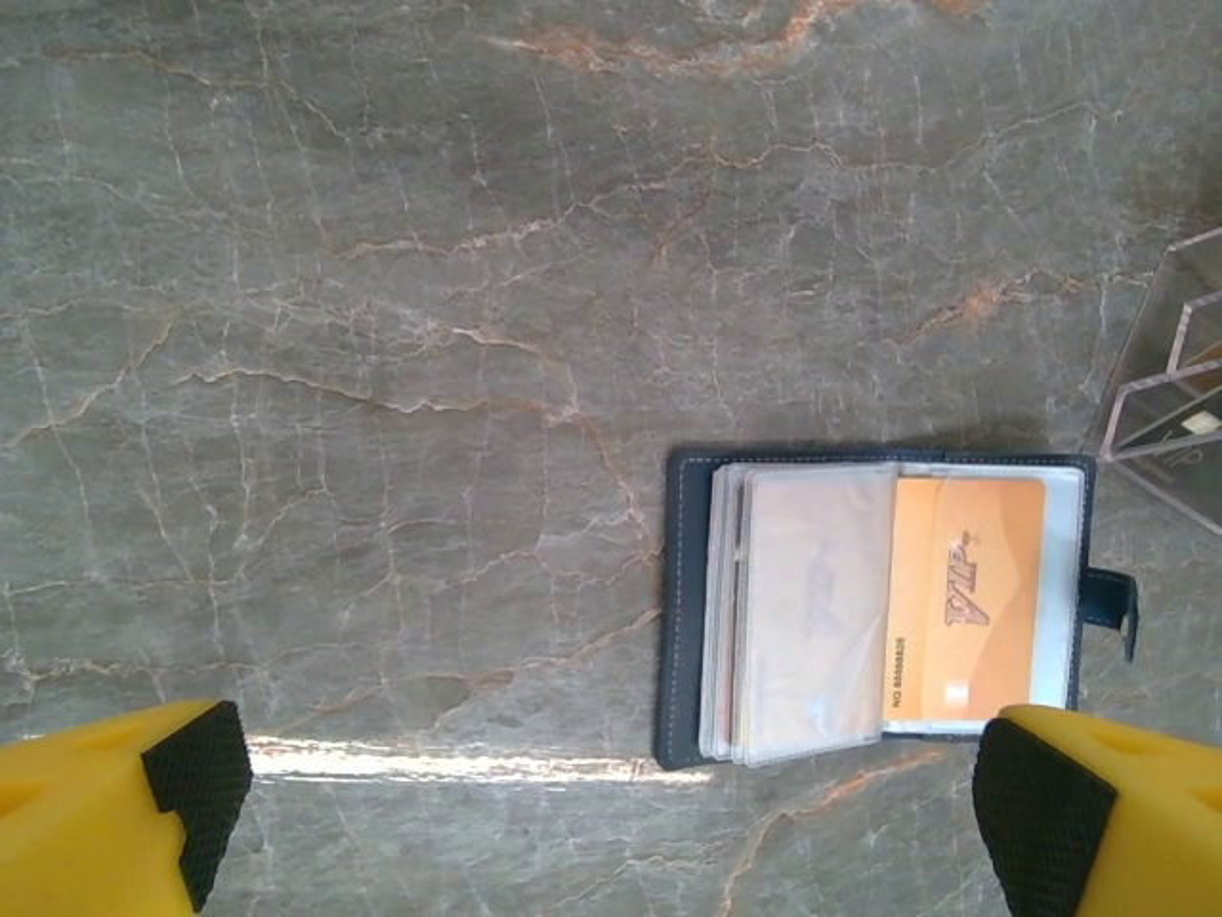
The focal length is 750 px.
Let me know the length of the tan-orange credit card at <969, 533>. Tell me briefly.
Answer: Approximately 85mm.
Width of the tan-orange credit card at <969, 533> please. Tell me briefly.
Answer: About 52mm across.
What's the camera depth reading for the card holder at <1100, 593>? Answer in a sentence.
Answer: It's about 266mm away.
